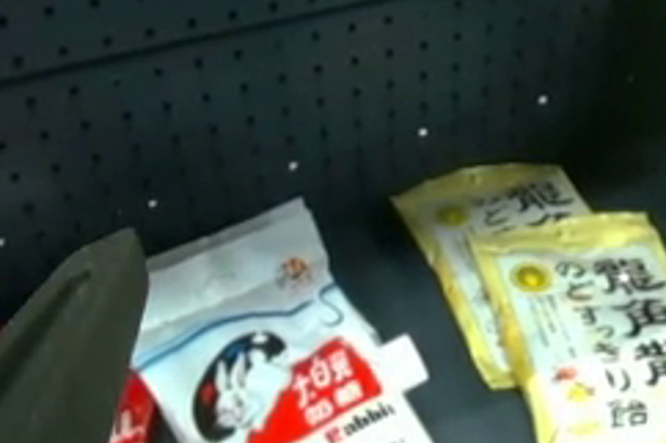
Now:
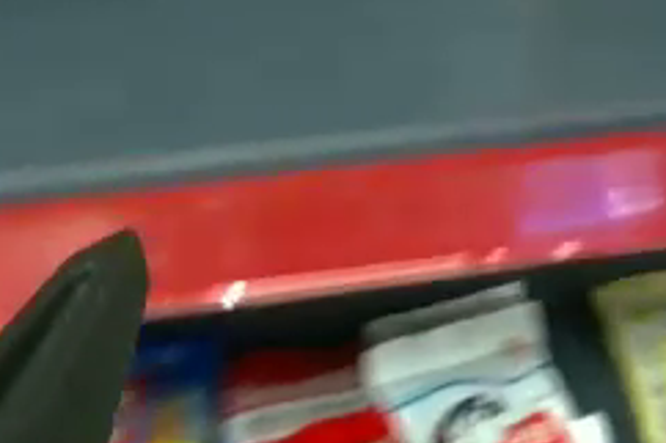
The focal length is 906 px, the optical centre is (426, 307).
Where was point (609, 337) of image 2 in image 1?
[421, 245]
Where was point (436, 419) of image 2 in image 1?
[199, 371]
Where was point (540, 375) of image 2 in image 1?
[327, 299]
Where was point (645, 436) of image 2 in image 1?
[475, 352]
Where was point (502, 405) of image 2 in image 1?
[283, 342]
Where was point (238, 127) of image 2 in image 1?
out of view
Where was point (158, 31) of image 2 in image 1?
out of view
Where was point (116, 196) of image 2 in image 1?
out of view
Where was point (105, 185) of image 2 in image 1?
out of view
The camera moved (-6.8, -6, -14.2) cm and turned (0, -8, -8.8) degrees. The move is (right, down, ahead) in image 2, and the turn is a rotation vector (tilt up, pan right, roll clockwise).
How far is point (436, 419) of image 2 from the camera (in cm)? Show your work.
Same point in image 1: (199, 371)
Lens distortion: small
Without the rotation = (199, 371) rotated by (0, 8, 8.8) degrees = (322, 344)
Shift in x = 322 - 436 = -114 px
Pixels from centre = 322 - 426 = -104 px
Depth = (focal length * move right - pixels from centre * move ahead) / shift = (906 * (-6.8) - (-104) * (-14.2)) / (-114) = (-6160.8 - 1476.8) / (-114) = -7637.6 / (-114) = 67.0 cm
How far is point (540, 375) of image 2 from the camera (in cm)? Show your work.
Same point in image 1: (327, 299)
Lens distortion: small
Without the rotation = (327, 299) rotated by (0, 8, 8.8) degrees = (456, 294)
Shift in x = 456 - 540 = -84 px
Pixels from centre = 456 - 426 = 30 px
Depth = (focal length * move right - pixels from centre * move ahead) / shift = (906 * (-6.8) - 30 * (-14.2)) / (-84) = (-6160.8 - (-426)) / (-84) = -5734.8 / (-84) = 68.3 cm
